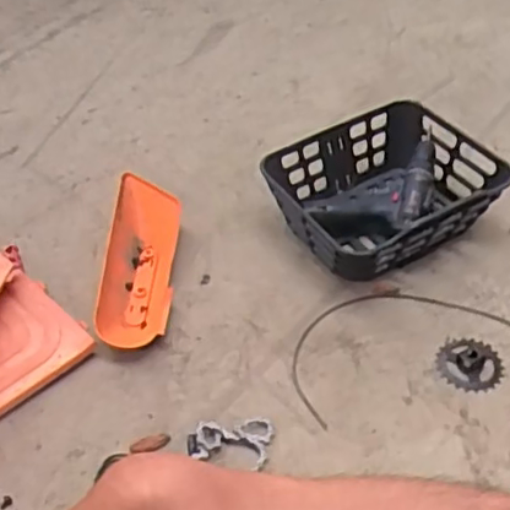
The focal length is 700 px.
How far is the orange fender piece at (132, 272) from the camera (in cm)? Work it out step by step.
Endpoints: (154, 184), (124, 350)
Actual size ≈ 27.0 cm
Apparent size = √((154 − 124)² + (350 − 184)²) = 169 px
Distance = focal length × actual size ÷ apparent size = 700 × 27.0 ÷ 169 = 111.8 cm
